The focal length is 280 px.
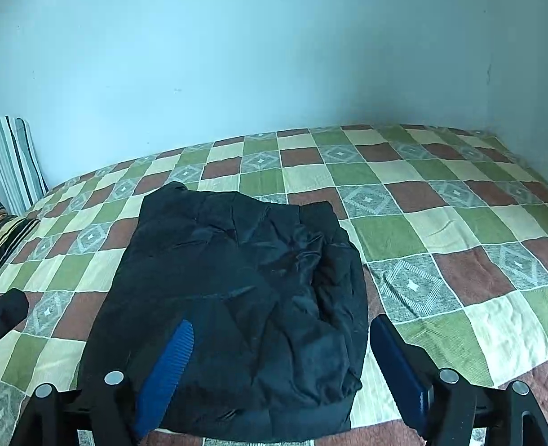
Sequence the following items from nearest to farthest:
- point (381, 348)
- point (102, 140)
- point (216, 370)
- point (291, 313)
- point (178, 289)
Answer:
point (381, 348) < point (216, 370) < point (291, 313) < point (178, 289) < point (102, 140)

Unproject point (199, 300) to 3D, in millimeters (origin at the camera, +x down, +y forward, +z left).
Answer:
(64, 220, 64)

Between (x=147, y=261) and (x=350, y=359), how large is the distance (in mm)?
228

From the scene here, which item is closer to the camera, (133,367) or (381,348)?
(133,367)

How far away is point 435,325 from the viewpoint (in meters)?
0.25

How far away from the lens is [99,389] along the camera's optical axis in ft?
0.19

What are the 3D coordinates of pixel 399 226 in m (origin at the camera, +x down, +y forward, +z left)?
(0.002, 0.411, -0.202)

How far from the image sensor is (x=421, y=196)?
47.0cm

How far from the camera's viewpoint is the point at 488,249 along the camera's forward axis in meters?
0.33

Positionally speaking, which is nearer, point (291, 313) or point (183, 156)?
point (291, 313)

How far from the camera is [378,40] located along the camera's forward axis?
2.246 ft

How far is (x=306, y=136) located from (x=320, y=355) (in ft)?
2.28

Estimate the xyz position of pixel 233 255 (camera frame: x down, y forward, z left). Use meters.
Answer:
(0.031, 0.267, 0.040)

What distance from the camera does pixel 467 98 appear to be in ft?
2.43

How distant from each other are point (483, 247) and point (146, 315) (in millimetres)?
458

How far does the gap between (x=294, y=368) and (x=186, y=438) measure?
139mm

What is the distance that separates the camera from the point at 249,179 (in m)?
0.61

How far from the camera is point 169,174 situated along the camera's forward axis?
70.3cm

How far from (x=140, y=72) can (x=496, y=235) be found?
105.4cm

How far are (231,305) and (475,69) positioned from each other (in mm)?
1088

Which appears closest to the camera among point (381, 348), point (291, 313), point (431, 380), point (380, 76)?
point (431, 380)

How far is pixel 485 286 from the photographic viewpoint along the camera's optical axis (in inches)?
10.92
